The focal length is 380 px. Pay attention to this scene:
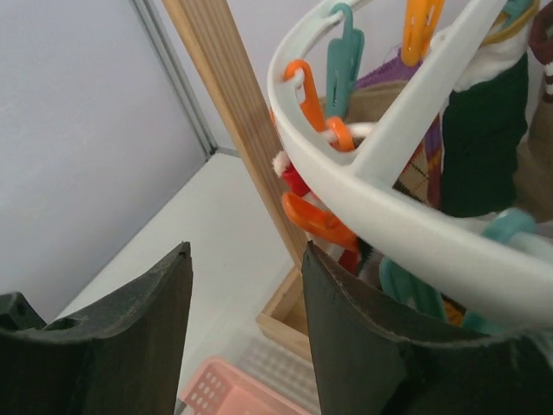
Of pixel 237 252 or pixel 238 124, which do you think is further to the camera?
pixel 237 252

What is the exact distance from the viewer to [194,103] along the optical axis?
0.875 meters

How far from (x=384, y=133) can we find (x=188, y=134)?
85.9 cm

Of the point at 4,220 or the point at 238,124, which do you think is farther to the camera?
the point at 4,220

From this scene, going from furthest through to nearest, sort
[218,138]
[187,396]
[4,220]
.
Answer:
[218,138] > [4,220] > [187,396]

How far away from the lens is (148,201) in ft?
2.853

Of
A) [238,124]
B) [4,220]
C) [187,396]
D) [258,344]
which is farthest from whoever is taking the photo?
[4,220]

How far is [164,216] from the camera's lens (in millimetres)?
806

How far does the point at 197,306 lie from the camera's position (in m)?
0.627

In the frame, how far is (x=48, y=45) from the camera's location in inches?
24.01

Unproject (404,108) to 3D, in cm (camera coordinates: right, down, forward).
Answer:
(3.9, -3.0, 11.7)

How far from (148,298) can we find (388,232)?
0.061 meters

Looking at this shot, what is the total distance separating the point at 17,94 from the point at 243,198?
1.456 ft

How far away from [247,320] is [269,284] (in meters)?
0.070

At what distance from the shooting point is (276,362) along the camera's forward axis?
53.1 centimetres

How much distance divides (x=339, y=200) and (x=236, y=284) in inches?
21.90

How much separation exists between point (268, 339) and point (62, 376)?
540mm

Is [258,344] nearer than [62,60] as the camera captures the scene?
Yes

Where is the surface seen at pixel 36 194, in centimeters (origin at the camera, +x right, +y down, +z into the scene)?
(-44.4, -2.5, 65.8)

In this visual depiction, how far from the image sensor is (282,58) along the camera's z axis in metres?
0.166

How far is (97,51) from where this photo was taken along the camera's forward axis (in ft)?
2.234

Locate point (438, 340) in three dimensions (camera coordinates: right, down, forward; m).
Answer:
(0.026, 0.022, 0.063)

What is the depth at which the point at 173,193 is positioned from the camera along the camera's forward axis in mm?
924
